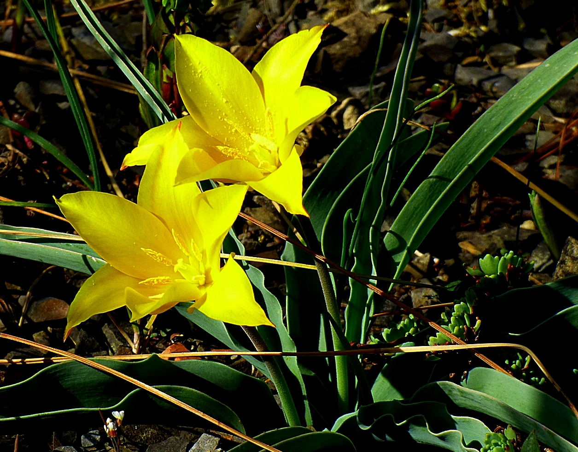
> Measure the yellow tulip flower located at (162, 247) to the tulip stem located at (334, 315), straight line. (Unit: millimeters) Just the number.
58
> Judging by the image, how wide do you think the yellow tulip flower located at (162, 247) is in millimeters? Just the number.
73
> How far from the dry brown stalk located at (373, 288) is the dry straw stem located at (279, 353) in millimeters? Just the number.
44
